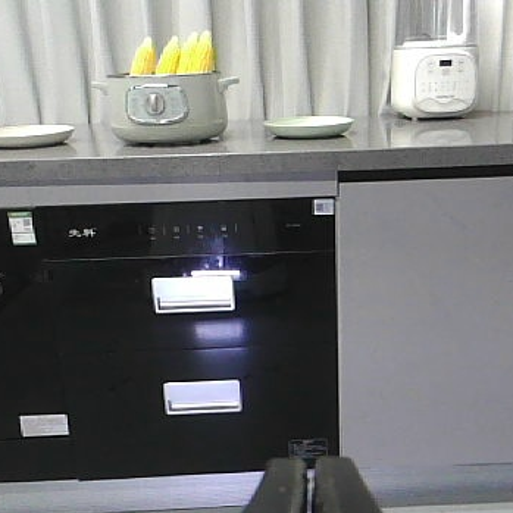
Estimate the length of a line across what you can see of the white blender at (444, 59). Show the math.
True span ≈ 20.5 cm
Endpoints: (393, 59), (476, 59)
Span in the image = 476 − 393 = 83 px
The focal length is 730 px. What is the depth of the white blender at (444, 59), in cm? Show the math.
Distance = focal length × true span / span in the image = 730 × 20.5 / 83 = 180.3 cm
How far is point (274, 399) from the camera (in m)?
1.613
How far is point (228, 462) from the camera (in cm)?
167.6
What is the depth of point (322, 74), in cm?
195.6
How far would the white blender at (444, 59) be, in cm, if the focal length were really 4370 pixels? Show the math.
Distance = focal length × true span / span in the image = 4370 × 20.5 / 83 = 1079.3 cm
